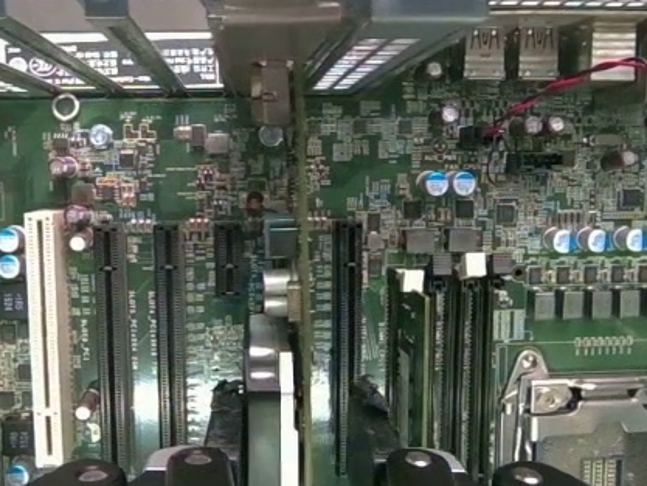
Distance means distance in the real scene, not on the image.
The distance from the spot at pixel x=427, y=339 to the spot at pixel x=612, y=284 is 8.3 centimetres.
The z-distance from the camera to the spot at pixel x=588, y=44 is 19.3 centimetres.
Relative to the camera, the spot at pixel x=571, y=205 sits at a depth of 22.5 centimetres.
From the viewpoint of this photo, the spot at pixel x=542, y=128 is 21.1 centimetres away.
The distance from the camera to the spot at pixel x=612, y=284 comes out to 23.1 centimetres.
